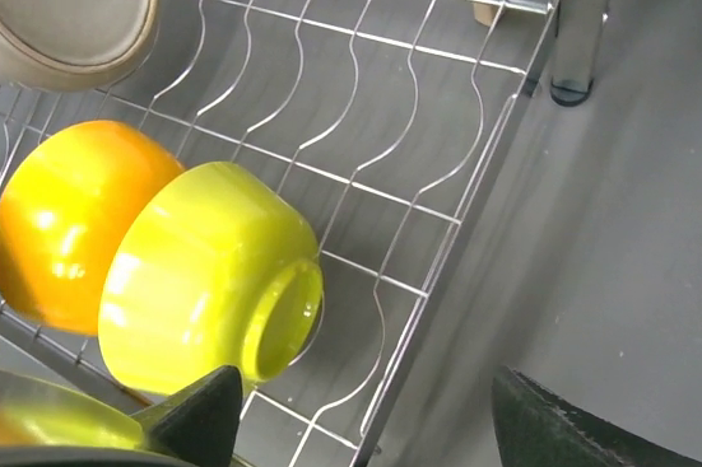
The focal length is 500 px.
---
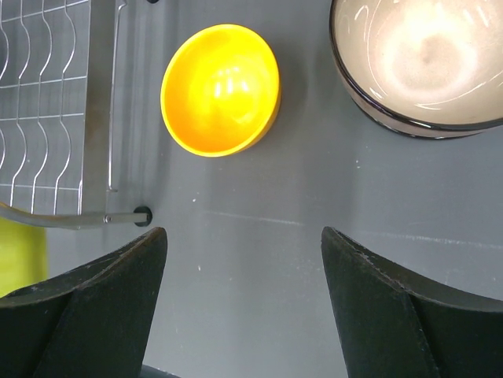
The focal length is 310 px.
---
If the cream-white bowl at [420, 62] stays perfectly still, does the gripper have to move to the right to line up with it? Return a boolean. true
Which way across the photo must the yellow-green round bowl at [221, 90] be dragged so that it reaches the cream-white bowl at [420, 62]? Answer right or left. right
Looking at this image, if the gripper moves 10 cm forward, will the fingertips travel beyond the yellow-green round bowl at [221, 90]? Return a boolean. false
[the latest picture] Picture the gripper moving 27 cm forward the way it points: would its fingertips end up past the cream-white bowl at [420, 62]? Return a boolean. true
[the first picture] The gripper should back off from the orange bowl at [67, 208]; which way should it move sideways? right
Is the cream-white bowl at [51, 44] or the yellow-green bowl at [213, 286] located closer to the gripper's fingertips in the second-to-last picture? the yellow-green bowl
